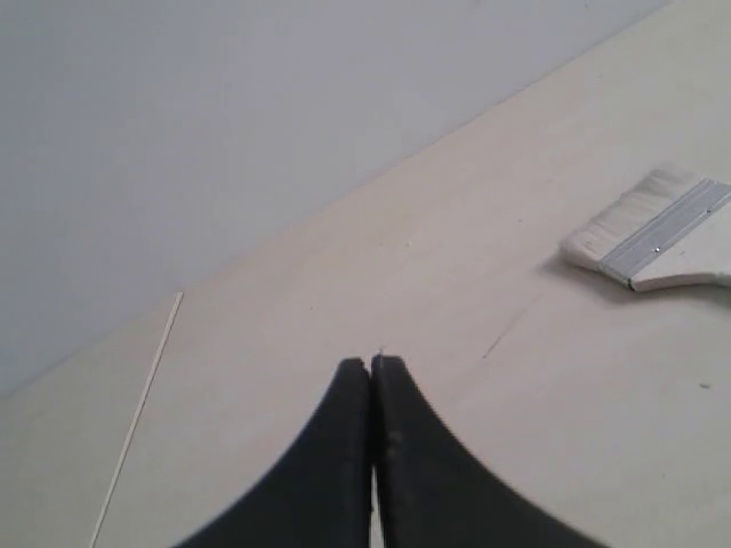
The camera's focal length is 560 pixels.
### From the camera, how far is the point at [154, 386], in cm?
I'd estimate 58 cm.

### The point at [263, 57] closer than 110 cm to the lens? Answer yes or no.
Yes.

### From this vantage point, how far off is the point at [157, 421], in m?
Around 0.53 m.

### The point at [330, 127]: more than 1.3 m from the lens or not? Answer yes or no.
No.

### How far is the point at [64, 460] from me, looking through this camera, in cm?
Close to 57 cm.

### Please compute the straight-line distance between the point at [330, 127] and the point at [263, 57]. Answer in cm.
10 cm

